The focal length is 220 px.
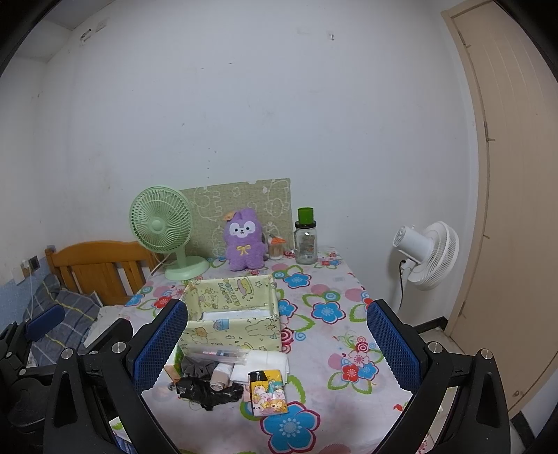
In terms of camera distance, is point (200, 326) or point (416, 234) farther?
point (416, 234)

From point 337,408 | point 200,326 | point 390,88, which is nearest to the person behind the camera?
point 337,408

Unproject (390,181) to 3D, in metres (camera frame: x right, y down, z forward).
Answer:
(0.471, -0.242, 0.789)

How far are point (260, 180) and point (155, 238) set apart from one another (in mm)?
421

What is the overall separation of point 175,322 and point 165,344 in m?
0.014

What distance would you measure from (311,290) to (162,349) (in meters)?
0.527

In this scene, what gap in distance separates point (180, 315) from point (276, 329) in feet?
0.901

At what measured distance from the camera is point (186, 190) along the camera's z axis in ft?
2.504

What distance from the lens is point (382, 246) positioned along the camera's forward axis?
880 mm

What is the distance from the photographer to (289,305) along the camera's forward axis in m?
0.516

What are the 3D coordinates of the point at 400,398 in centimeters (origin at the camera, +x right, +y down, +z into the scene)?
(19.5, 25.1, 22.8)

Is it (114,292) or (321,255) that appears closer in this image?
(321,255)

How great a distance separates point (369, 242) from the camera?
2.854 ft

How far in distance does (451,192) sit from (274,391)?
3.749ft

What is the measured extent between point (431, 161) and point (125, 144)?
135.9 centimetres

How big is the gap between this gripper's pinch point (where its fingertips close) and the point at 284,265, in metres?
0.604

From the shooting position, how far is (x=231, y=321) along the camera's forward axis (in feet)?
1.083

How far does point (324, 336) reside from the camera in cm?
40.2

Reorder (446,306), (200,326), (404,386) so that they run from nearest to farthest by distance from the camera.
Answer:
(404,386), (200,326), (446,306)

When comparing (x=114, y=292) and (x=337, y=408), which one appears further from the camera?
(x=114, y=292)

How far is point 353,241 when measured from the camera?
863 mm

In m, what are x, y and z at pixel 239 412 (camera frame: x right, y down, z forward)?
(-0.059, 0.266, 0.249)

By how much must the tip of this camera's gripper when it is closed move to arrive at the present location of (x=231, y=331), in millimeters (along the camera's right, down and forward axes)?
(-78, 119, 206)

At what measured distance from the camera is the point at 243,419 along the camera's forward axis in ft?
0.776

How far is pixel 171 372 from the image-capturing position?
26.8cm

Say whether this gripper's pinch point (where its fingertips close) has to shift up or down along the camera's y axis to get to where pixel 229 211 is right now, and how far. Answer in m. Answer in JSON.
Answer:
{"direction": "up", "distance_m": 0.142}

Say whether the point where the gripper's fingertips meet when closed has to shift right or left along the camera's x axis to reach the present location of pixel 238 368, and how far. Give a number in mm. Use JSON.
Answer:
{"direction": "left", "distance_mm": 65}
